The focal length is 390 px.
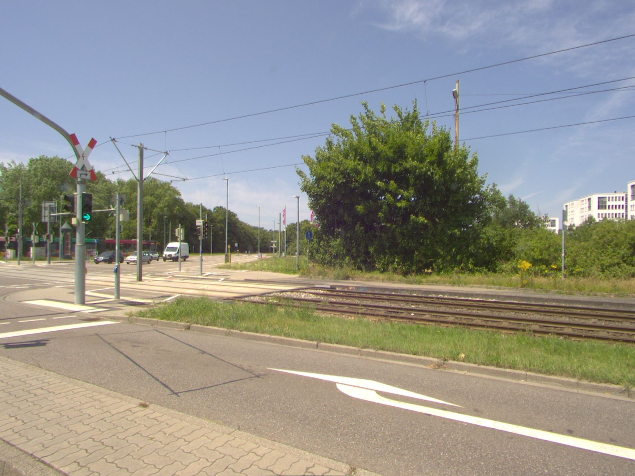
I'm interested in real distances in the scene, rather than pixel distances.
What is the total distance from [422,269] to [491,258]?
403cm

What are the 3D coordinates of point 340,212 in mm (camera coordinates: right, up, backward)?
(1578, 1712, -26731)

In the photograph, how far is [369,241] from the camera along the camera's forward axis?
82.9 feet

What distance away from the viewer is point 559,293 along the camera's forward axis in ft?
58.8

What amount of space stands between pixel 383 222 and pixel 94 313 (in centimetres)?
1749

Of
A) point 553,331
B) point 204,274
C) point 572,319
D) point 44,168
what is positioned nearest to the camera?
point 553,331

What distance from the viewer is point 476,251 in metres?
21.4

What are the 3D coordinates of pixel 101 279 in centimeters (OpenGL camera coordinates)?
(-1205, -225, -2148)

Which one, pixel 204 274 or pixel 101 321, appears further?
pixel 204 274

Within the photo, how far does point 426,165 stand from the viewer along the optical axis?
20.9m

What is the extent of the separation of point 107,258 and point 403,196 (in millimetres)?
36485

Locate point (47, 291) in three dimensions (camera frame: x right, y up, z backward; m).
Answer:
(-10.09, -1.93, -14.30)

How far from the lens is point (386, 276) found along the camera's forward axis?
23.5 metres

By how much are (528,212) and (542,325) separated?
65716 mm

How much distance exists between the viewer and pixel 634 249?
60.9ft

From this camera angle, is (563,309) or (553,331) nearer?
(553,331)

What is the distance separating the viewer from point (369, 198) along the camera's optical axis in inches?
1018

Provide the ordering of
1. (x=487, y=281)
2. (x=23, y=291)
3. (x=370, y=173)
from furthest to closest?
(x=370, y=173) → (x=487, y=281) → (x=23, y=291)

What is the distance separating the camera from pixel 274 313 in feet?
30.6

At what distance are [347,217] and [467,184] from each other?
734 cm

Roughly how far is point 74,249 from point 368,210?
59326 mm

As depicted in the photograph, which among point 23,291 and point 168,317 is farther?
point 23,291

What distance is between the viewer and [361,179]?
913 inches
